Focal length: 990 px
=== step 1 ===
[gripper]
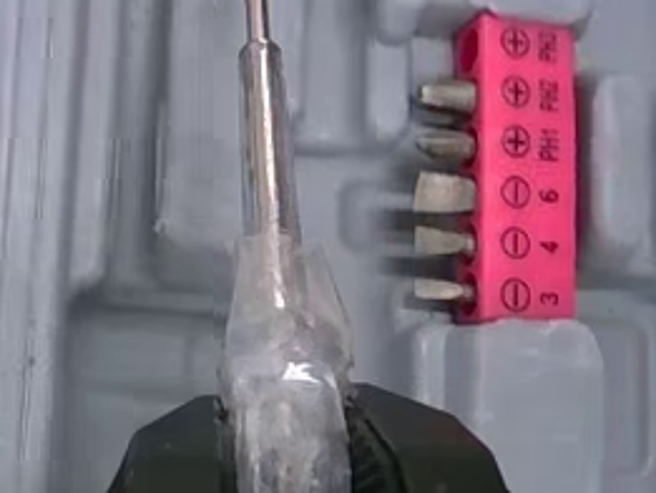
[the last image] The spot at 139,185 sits six inches from the camera.
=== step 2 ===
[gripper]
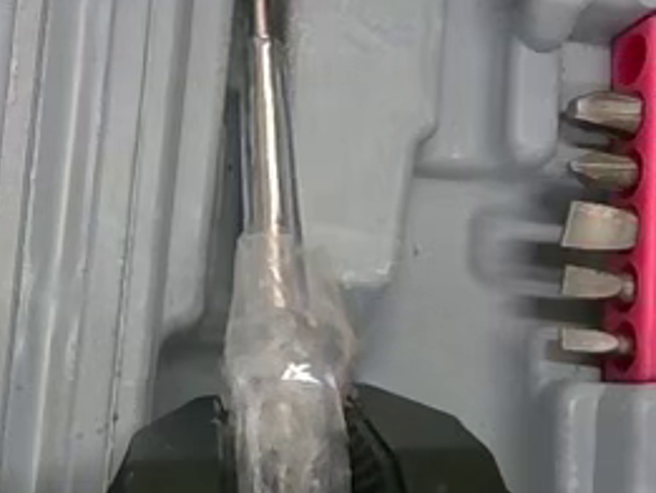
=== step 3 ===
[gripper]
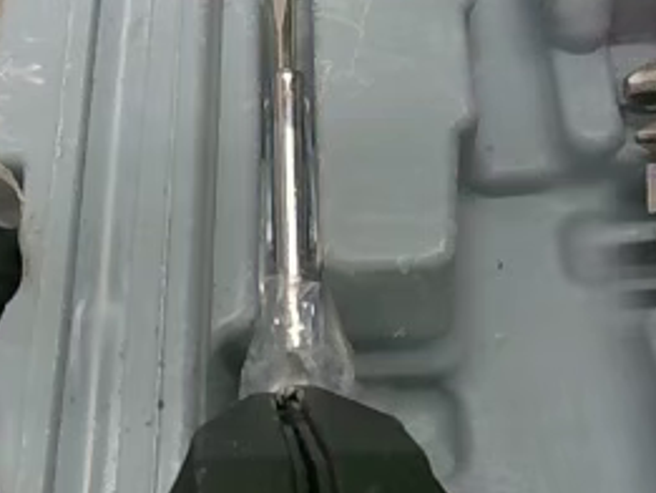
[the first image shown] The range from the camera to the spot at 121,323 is five inches.
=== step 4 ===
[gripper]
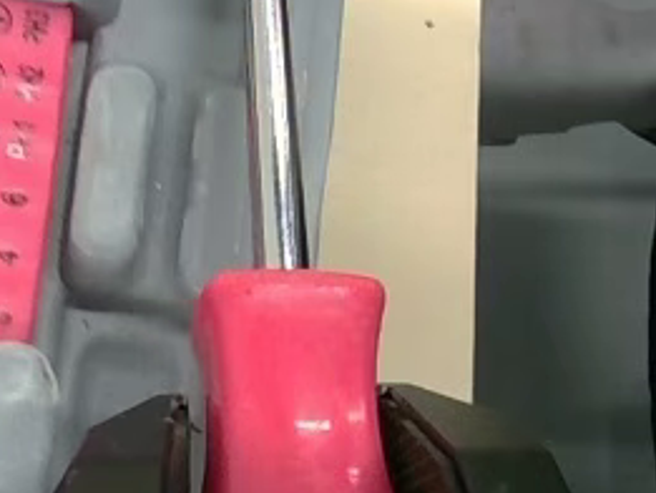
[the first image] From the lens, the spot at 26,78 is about five inches away.
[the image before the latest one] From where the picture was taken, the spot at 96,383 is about four inches away.
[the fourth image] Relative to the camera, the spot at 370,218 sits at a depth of six inches.
